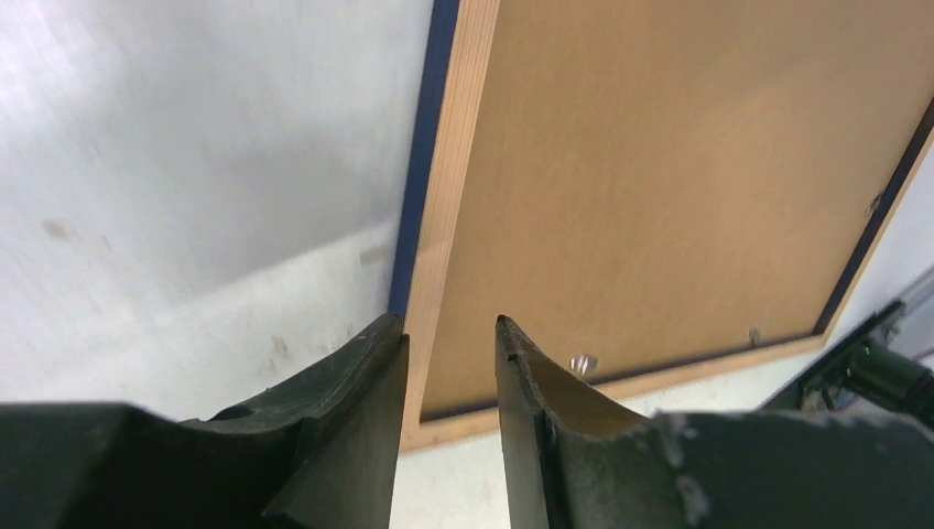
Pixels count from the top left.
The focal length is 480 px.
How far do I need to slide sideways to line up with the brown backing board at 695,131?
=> Centering the tool tip on the brown backing board at 695,131 calls for a sideways translation of 12.7 centimeters to the right.
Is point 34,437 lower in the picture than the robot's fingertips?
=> Yes.
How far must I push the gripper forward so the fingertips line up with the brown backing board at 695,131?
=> The gripper's remaining advance to be level with the brown backing board at 695,131 is 13.8 centimeters.
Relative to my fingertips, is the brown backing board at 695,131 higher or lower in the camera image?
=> In the camera image, the brown backing board at 695,131 appears higher than the fingertips.
